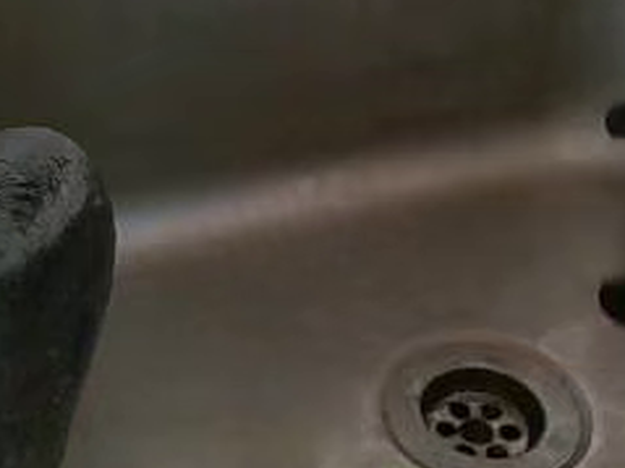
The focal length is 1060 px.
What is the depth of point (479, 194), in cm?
54.2
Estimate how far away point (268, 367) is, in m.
0.439
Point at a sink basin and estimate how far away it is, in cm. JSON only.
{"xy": [380, 205], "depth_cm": 52.2}
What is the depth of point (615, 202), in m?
0.550
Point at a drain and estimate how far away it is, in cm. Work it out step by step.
Position in the image: (474, 401)
Edges: (383, 405), (587, 405)
Size in pixels = 587 - 383 = 204 px
Actual size ≈ 8.6 cm
Depth = focal length · actual size / size in pixels = 1060 · 8.6 / 204 = 44.7 cm
